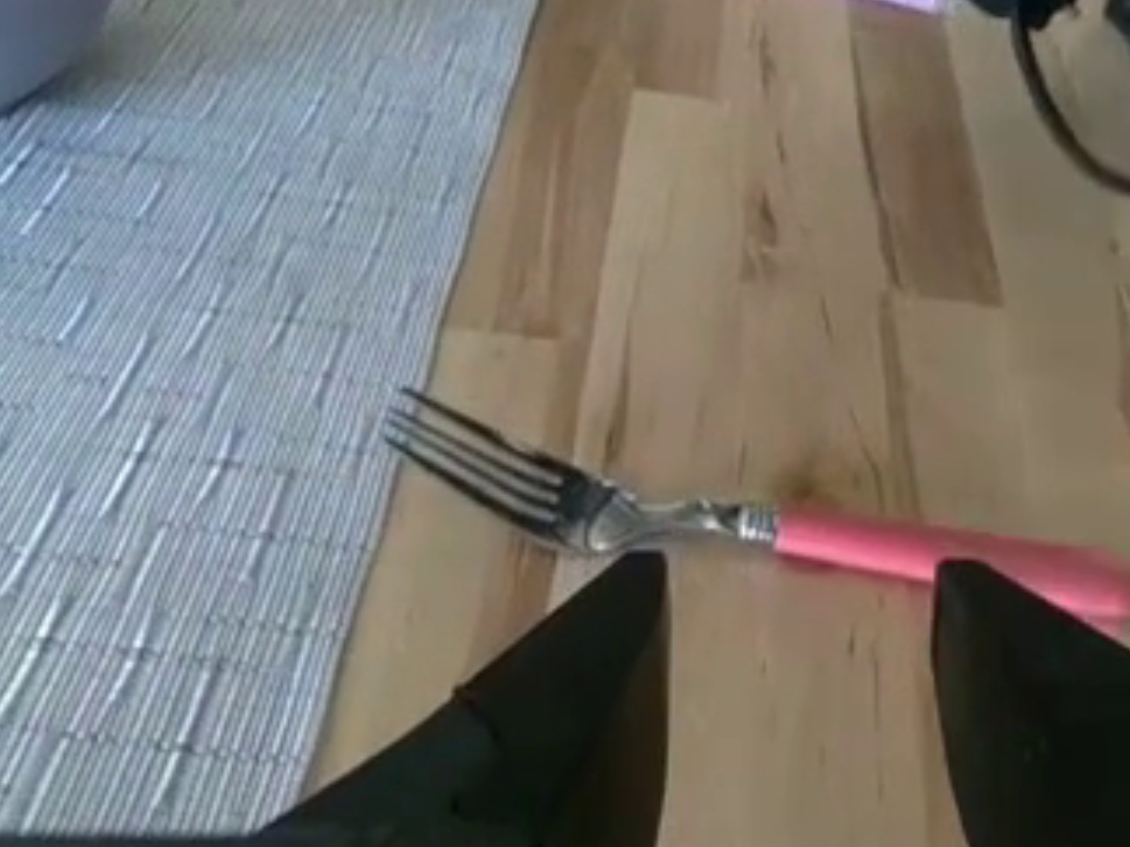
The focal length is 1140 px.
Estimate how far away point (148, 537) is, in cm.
26.9
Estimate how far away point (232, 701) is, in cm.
24.4
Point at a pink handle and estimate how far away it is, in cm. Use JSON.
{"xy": [1079, 579], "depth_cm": 28.9}
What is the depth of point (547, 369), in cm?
32.6
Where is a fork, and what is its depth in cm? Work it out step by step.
Position in the image: (551, 498)
Endpoints: (388, 447), (1127, 621)
Apparent size = √((1127 - 388)² + (621 - 447)²) = 759 px
Actual size ≈ 19.7 cm
Distance from the camera = focal length · actual size / apparent size = 1140 · 19.7 / 759 = 29.6 cm
